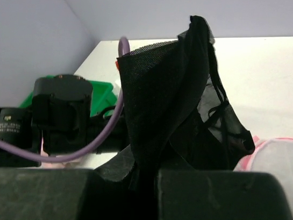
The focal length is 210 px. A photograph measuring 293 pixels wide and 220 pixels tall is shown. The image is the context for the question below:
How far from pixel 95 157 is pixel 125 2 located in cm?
51.1

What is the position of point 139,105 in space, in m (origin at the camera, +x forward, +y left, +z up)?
(0.088, 0.003, 0.002)

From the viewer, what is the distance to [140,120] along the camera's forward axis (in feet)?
0.29

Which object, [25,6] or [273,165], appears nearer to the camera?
[273,165]

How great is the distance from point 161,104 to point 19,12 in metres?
0.86

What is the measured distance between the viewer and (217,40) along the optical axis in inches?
25.02

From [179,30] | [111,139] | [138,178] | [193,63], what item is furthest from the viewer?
[179,30]

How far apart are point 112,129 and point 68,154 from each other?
0.225 feet

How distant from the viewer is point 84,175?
3.5 cm

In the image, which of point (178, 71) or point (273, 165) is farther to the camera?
point (273, 165)

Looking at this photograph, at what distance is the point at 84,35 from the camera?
0.96 meters

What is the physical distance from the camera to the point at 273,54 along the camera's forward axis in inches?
20.42

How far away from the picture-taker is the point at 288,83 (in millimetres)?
454

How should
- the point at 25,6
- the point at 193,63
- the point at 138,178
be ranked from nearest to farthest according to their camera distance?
the point at 138,178 → the point at 193,63 → the point at 25,6

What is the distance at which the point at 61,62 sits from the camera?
2.936 feet

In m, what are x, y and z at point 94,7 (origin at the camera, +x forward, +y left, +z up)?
(0.799, 0.194, 0.387)

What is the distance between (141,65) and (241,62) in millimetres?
541

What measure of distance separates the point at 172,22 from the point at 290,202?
1.908 feet

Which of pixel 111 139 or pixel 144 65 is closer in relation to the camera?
pixel 144 65

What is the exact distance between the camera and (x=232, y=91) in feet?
1.66

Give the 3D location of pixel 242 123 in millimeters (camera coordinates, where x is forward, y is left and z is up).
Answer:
(449, -211, -29)

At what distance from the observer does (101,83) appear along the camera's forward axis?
0.66m

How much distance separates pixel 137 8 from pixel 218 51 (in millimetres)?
309
